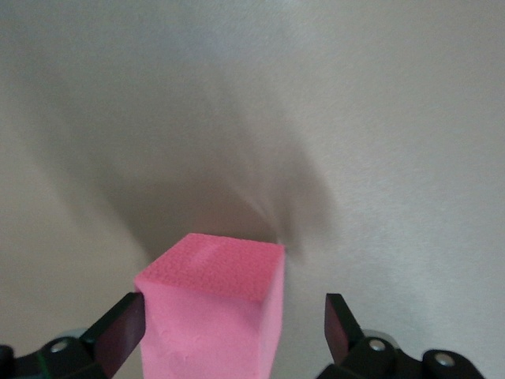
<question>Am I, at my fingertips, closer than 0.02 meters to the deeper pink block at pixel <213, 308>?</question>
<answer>no</answer>
